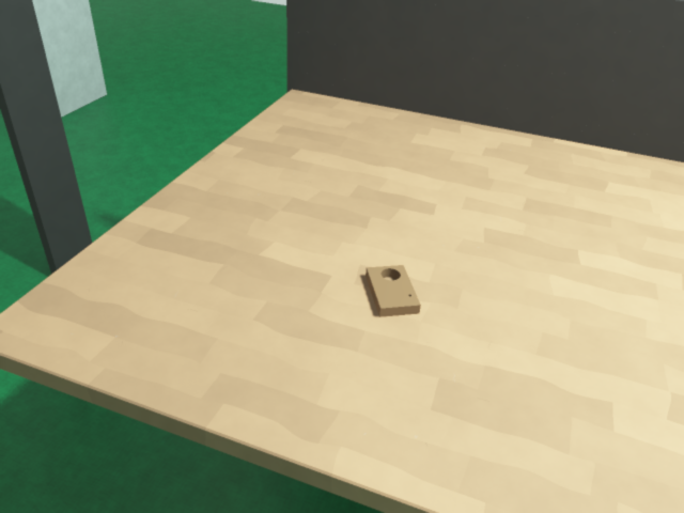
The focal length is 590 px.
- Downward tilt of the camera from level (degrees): 36
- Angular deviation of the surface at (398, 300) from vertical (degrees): 89
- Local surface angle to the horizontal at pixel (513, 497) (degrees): 0
